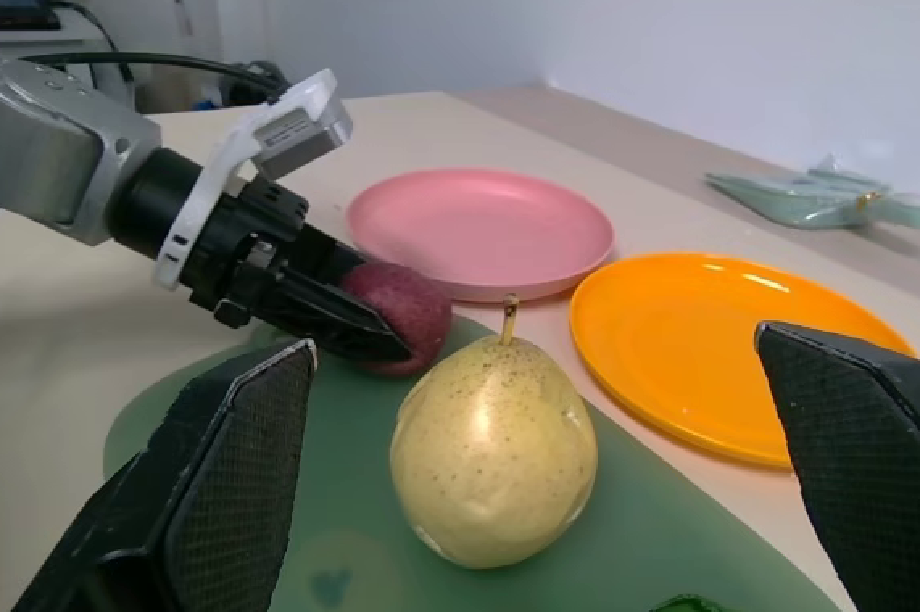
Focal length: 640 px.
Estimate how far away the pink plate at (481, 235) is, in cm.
45.9
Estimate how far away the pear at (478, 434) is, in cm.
21.8
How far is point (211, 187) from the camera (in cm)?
25.9
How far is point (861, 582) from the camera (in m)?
0.075
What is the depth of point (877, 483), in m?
0.072
